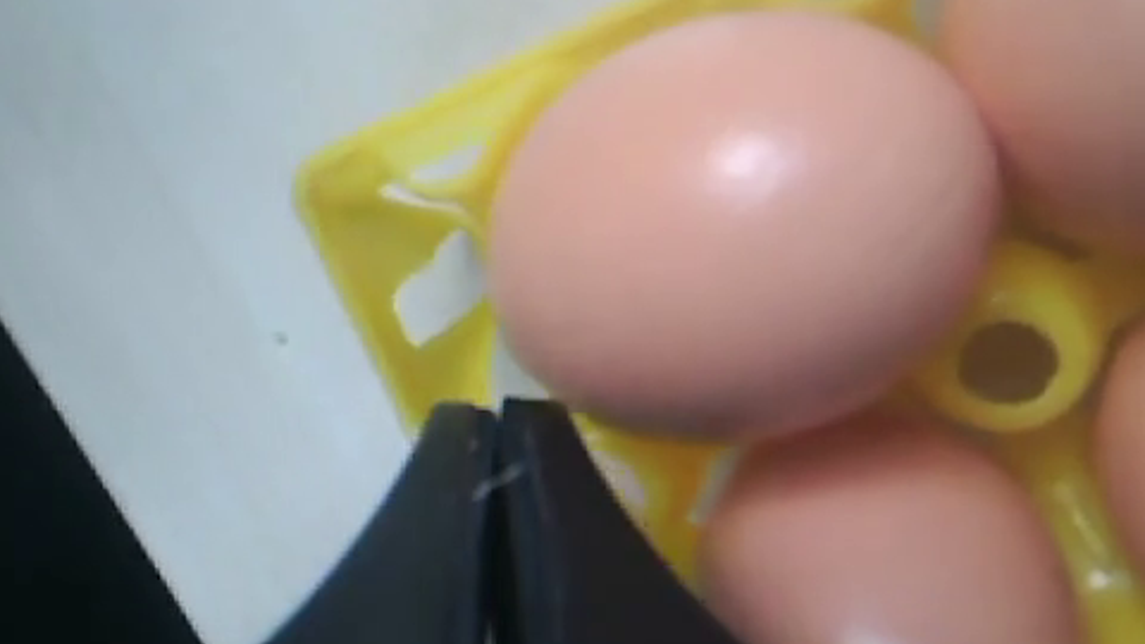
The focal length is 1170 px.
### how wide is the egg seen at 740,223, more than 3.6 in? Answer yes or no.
No

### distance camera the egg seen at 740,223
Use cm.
10.4 cm

